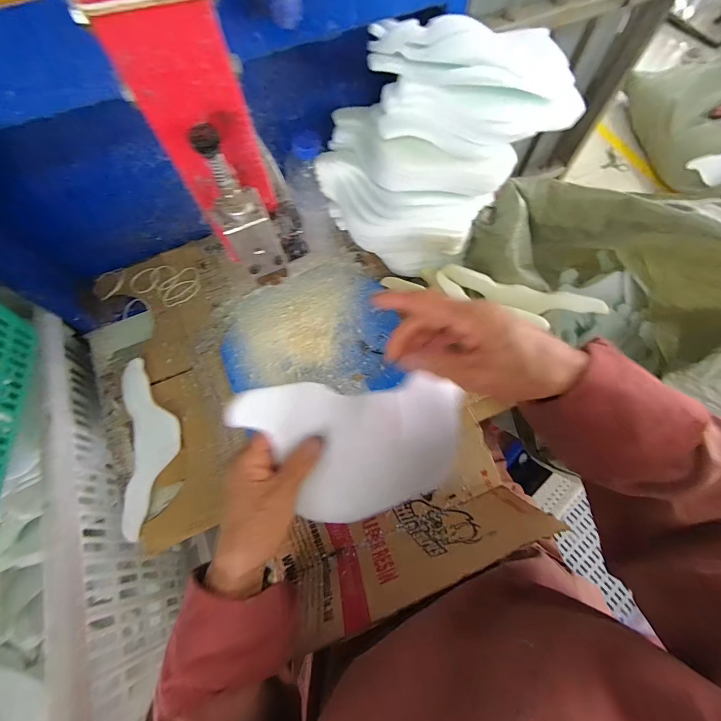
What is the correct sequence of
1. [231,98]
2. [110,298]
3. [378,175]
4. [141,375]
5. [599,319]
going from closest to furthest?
[231,98] → [378,175] → [141,375] → [110,298] → [599,319]

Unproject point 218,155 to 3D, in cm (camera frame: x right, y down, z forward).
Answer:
(-9.2, -13.3, 21.9)

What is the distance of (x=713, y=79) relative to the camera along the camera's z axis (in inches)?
50.43

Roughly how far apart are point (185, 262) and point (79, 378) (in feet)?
0.880

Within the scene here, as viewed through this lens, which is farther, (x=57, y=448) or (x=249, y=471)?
(x=57, y=448)

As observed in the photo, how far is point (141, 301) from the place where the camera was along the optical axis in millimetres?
595

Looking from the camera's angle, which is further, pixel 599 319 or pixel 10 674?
pixel 599 319

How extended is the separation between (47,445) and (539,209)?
0.768 meters

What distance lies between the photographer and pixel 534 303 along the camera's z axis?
550 millimetres

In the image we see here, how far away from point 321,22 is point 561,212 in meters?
0.416

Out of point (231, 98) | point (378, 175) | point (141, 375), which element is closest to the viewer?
point (231, 98)

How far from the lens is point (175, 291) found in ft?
1.968

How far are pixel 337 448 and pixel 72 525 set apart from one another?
0.346 m

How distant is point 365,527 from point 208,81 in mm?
512

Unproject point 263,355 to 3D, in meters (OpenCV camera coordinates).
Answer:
(-0.159, -0.008, 0.551)

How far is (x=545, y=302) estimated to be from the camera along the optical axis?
54.5 centimetres

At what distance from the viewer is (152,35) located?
0.174 m

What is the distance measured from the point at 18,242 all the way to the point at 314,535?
574 millimetres

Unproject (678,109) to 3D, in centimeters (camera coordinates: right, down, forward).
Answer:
(128.1, -101.4, 135.6)

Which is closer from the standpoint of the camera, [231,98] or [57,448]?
[231,98]

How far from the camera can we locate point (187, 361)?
565 millimetres

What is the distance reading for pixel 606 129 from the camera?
60.92 inches

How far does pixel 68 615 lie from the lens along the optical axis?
0.347 meters
